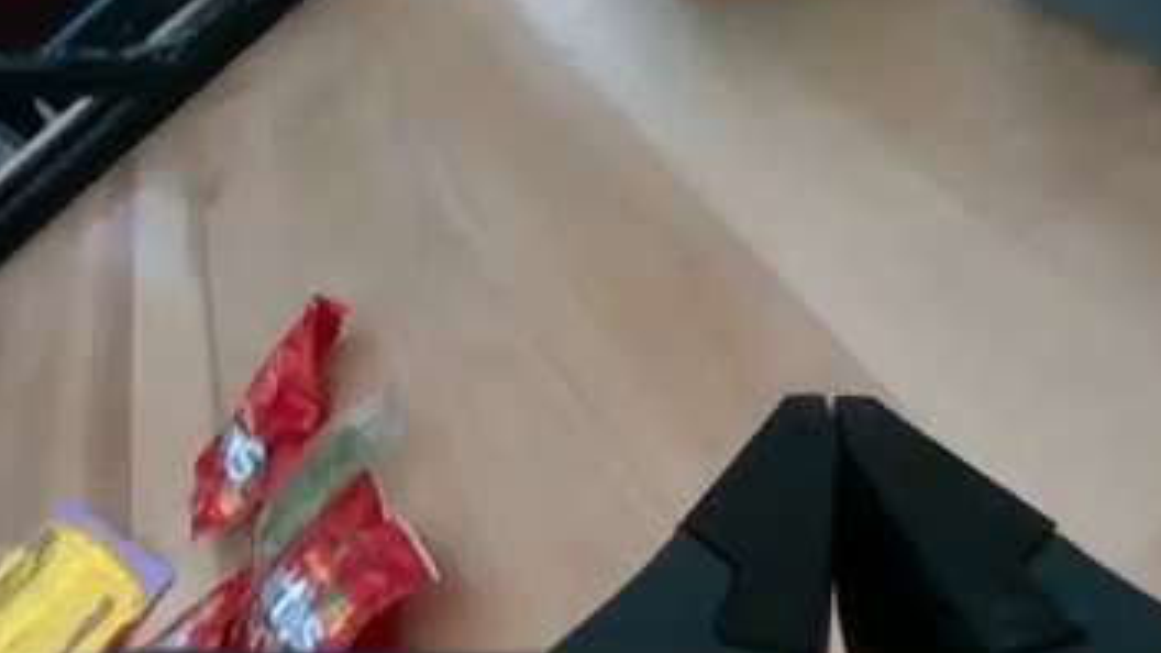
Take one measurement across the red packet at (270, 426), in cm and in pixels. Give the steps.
Real size ≈ 8.9 cm
Endpoints: (195, 535), (346, 318)
Size in the image = √((346 - 195)² + (535 - 318)²) = 264 px
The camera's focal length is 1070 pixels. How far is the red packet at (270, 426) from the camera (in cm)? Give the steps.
Distance from the camera = focal length × real size / size in the image = 1070 × 8.9 / 264 = 36.1 cm
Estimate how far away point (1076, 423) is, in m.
0.22
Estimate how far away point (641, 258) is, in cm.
33.0
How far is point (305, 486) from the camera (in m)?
0.33
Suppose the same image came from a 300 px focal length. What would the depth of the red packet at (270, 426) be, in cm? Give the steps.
Distance from the camera = focal length × real size / size in the image = 300 × 8.9 / 264 = 10.1 cm
